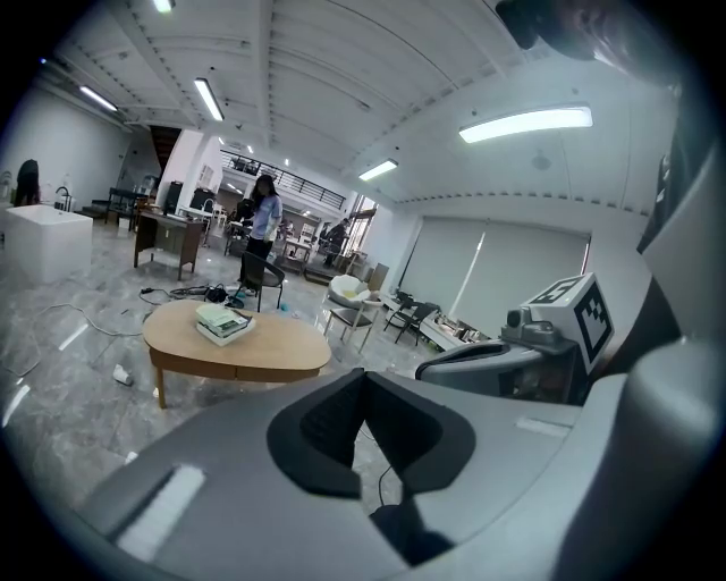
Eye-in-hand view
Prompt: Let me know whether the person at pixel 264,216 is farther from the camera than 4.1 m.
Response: no

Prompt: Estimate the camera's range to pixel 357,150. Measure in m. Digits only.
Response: 2.81

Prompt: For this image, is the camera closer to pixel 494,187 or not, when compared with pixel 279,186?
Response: yes

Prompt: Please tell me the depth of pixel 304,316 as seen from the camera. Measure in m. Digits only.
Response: 2.31

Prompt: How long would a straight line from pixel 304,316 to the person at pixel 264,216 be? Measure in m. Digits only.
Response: 1.44

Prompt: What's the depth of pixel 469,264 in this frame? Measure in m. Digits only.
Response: 3.00

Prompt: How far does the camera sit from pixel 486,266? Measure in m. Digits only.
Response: 2.72

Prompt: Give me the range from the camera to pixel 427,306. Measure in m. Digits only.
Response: 2.83

